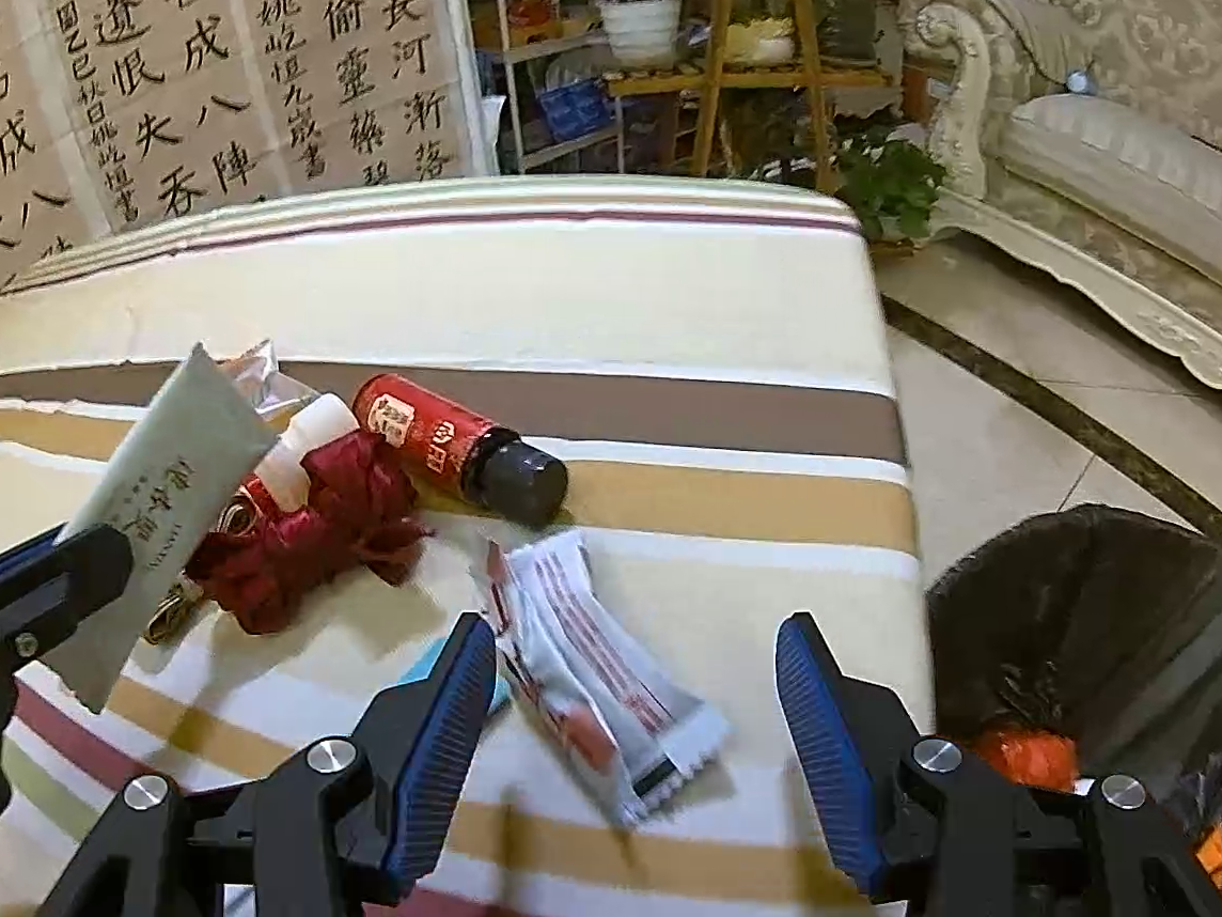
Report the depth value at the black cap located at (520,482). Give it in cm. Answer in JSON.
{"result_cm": 16.4}
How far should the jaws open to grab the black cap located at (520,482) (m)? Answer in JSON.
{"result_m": 0.023}
